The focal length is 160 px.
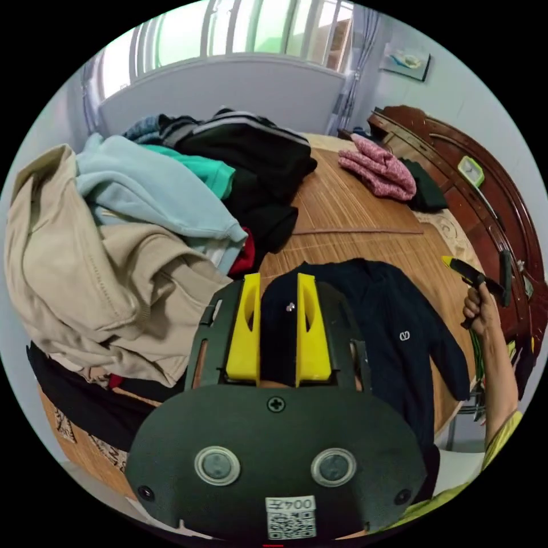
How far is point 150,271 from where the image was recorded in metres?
0.166

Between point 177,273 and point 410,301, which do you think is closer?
point 177,273

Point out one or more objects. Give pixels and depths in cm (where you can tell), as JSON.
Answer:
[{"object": "dark folded garment", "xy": [428, 191]}, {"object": "wooden headboard", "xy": [491, 189]}, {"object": "black jacket", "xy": [251, 148], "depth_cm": 35.6}, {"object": "navy blue long sleeve", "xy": [394, 319], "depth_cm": 39.5}, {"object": "bamboo mat", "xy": [342, 218], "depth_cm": 57.7}]

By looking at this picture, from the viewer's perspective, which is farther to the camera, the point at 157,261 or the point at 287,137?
the point at 287,137

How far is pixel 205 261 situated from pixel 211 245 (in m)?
0.036

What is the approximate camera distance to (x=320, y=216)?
1.855ft

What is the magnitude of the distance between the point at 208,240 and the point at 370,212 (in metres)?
0.711

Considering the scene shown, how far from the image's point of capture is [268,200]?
0.418 m

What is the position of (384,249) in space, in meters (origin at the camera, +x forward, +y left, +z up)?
(0.545, -0.431, 0.119)

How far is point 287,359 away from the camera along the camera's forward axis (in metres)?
0.348

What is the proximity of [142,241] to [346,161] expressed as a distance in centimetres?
104.2

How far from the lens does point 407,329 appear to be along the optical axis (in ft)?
1.249

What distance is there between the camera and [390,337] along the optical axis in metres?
0.383

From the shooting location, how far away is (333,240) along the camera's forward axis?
1.717 feet

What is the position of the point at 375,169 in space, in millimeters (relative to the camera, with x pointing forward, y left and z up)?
(612, -513, 559)

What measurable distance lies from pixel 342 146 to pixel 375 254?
1104 mm

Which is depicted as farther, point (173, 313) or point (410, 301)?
point (410, 301)

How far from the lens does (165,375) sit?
24.9cm
